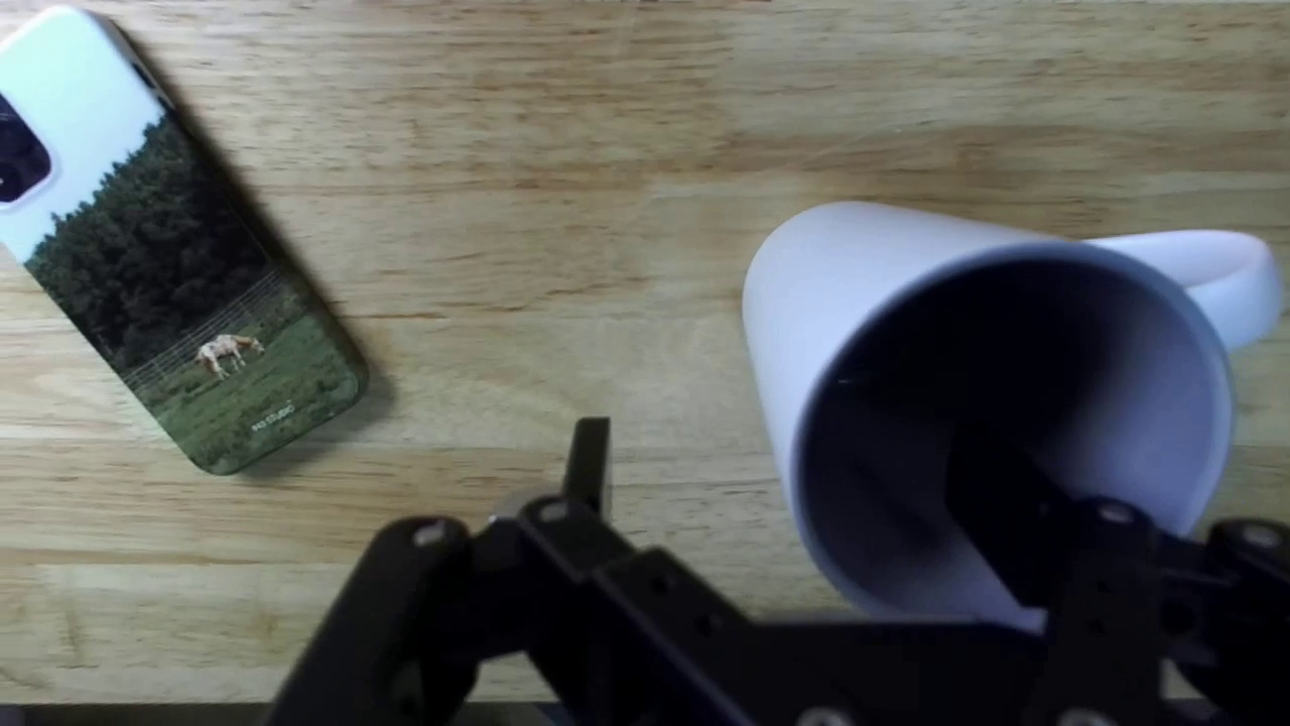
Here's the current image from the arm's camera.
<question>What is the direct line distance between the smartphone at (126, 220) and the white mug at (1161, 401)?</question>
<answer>About 29.4 centimetres.</answer>
